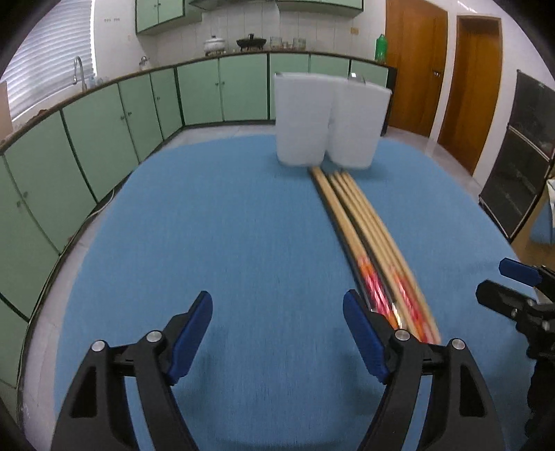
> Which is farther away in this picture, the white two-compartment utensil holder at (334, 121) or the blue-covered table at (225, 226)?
white two-compartment utensil holder
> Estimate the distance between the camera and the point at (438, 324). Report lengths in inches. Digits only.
4.9
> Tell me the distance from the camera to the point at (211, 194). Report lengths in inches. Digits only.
9.2
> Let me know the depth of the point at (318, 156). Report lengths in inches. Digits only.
10.6
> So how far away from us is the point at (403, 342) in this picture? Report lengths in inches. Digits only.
2.5
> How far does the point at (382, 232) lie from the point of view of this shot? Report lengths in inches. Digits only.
7.3
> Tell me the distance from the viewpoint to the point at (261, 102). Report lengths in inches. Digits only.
67.5
